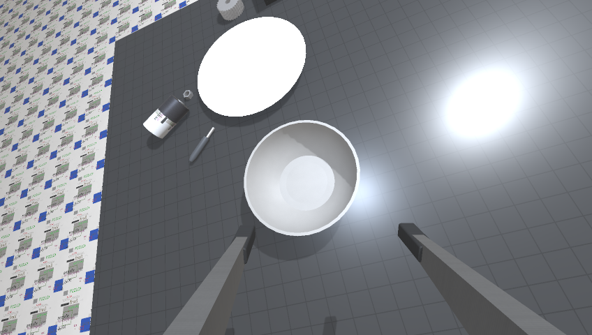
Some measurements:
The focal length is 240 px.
distance from the battery at (166,116) to the bowl at (301,178) is roughly 23 centimetres
The z-distance from the camera to the battery at (166,116) is 36 centimetres.
The z-distance from the camera to the plug at (200,146) is 35 centimetres.
The straight-line distance between the plate at (251,66) and the gear at (230,8) is 13 centimetres.
In camera coordinates, the plate at (251,66) has a depth of 37 centimetres.
